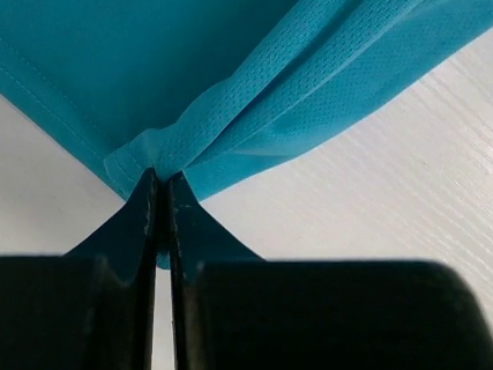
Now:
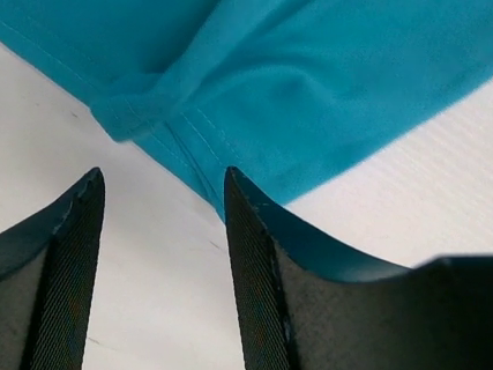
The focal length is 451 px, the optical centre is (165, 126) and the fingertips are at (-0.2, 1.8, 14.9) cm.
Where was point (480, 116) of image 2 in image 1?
[394, 119]
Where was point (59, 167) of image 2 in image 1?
out of view
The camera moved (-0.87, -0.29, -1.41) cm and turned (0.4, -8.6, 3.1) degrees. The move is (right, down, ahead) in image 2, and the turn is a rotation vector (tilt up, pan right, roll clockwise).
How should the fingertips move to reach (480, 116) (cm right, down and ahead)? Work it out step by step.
In image 1: (394, 119)
Lens distortion: small
Corrected for the turn = (394, 119) rotated by (-0.4, 8.6, -3.1) degrees = (486, 106)
Parallax in y = 106 - 116 = -10 px
Pixels from centre = 106 - 126 = -20 px
Depth = (focal length * move down - pixels from centre * move ahead) / parallax = (451 * (-0.29) - (-20) * (-1.41)) / (-10) = (-130.79 - 28.2) / (-10) = -158.99 / (-10) = 15.9 cm
Right of the camera ≈ 11.3 cm
Down from the camera ≈ -0.4 cm
From the fingertips = (right, down, depth) - fingertips = (11.3, -0.4, 15.9) - (-0.2, 1.8, 14.9) = (11.5, -2.2, 1.0) cm
Would the fingertips close on that exact spot? no
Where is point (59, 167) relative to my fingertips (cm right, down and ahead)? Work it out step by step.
In image 1: out of view, so can't triangulate
Depth by eye ≈ 22.6 cm
Right of the camera = (x - centre x) * depth / focal length = (59 - 165) * 22.6 / 451 = -5.3 cm
Down from the camera = (y - centre y) * depth / focal length = (167 - 126) * 22.6 / 451 = 2.1 cm
From the fingertips = (right, down, depth) - fingertips = (-5.3, 2.1, 22.6) - (-0.2, 1.8, 14.9) = (-5.1, 0.3, 7.7) cm
Would the fingertips close on that exact spot? no
